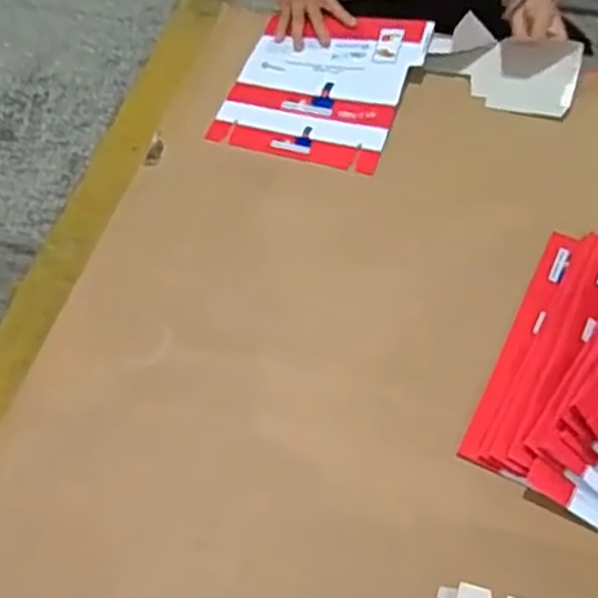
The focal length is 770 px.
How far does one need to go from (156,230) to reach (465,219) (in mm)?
395

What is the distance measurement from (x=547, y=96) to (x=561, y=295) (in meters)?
0.392

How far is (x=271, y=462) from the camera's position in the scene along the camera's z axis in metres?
0.717

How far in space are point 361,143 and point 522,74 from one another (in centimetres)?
28.0

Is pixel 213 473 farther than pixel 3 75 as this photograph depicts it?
No

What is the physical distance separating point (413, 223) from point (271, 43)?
0.420 metres

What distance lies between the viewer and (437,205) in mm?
1039

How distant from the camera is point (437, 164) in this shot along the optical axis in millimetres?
1085

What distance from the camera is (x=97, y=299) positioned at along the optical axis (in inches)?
34.56

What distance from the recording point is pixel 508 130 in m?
1.135

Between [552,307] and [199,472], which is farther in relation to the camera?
[552,307]

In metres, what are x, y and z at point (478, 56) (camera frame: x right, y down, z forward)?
(0.261, -0.350, 1.184)

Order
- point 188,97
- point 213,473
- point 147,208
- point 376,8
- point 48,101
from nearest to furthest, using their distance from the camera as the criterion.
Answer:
point 213,473, point 147,208, point 188,97, point 376,8, point 48,101

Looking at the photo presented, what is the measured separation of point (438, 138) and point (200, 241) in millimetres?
380

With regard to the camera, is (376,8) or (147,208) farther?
(376,8)

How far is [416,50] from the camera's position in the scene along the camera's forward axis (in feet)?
3.902

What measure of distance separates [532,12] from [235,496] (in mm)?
844

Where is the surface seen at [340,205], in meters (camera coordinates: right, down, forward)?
(0.053, -0.117, 1.015)

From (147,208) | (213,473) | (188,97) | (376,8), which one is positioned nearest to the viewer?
(213,473)

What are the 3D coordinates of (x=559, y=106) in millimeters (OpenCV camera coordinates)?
(373, -272, 1158)

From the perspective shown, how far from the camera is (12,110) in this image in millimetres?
2496

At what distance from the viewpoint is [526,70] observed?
118.1cm

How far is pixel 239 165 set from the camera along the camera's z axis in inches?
41.73
